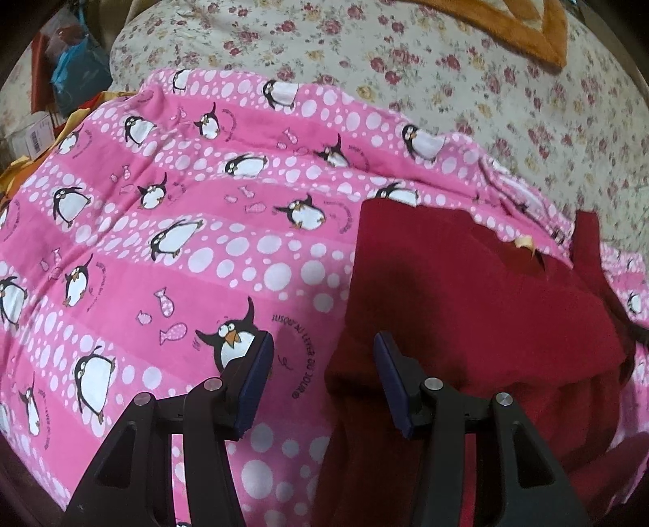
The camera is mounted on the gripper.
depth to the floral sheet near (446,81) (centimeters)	24
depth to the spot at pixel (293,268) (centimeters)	18
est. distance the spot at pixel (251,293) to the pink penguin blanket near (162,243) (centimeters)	10
